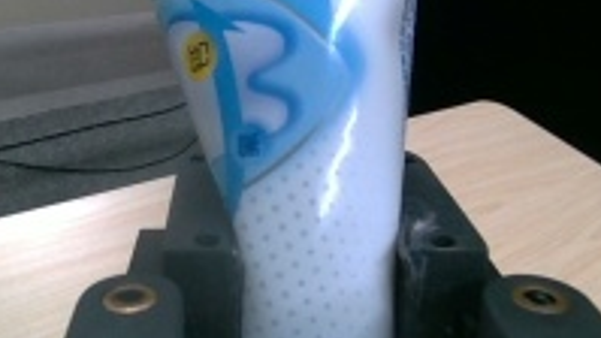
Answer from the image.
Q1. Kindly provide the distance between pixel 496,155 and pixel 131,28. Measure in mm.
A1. Approximately 1654 mm.

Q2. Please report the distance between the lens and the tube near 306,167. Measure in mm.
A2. Approximately 82 mm.

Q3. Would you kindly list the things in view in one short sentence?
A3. I can see a white-and-blue container held between dark gripper jaws, a light wood-look table, a dark cable and a grey background surface.

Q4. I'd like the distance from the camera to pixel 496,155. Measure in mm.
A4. Approximately 555 mm.

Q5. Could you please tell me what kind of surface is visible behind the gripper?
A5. A light wood-look tabletop.

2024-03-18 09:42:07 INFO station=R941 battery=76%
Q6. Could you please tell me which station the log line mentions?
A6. Station R941.

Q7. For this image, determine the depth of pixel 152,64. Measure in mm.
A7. Approximately 1933 mm.

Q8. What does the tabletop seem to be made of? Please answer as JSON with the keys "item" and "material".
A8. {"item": "tabletop", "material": "wood or wood-look laminate"}

